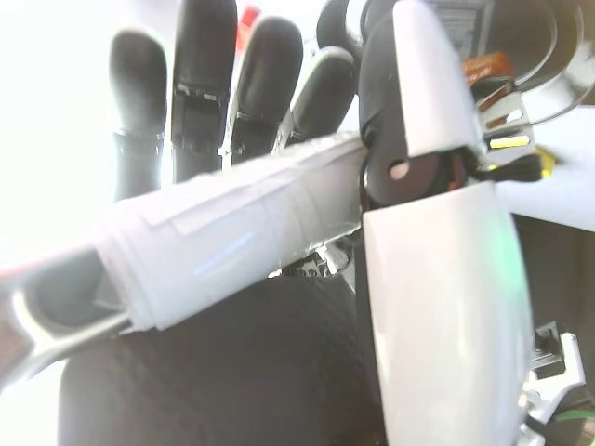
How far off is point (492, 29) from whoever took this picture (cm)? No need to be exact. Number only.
14
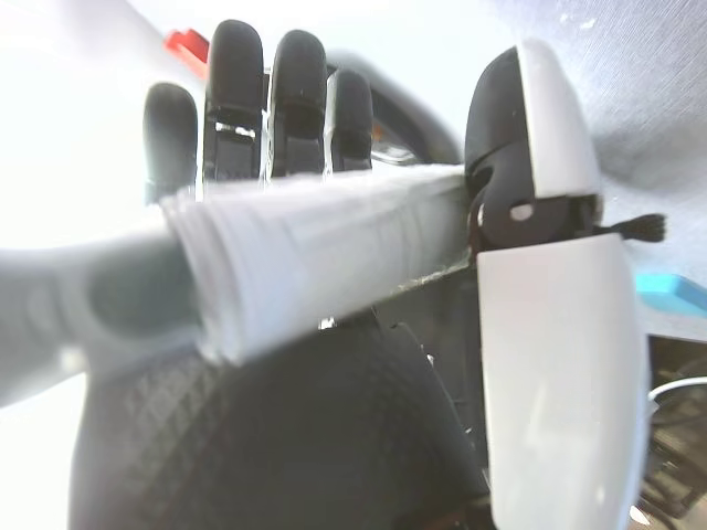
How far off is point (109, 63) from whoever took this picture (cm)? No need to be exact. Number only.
30
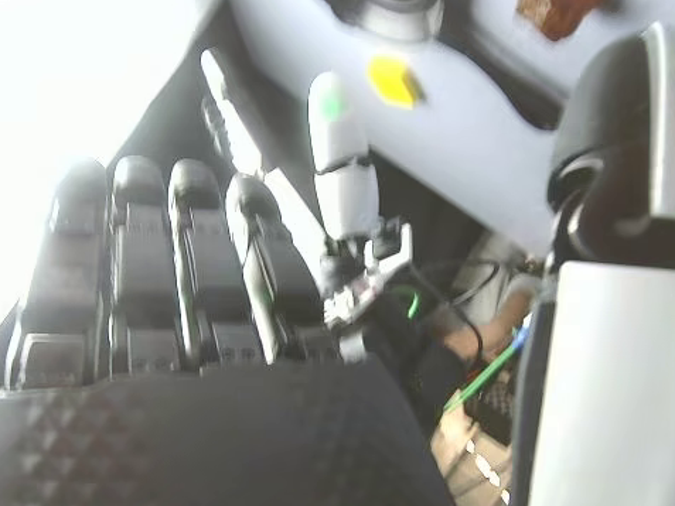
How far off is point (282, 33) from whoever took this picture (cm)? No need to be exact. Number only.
63
